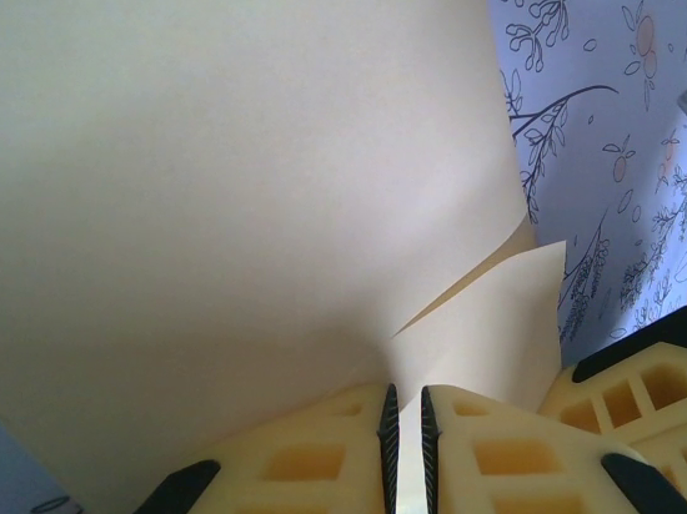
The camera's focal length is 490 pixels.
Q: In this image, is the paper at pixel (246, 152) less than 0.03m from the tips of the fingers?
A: nope
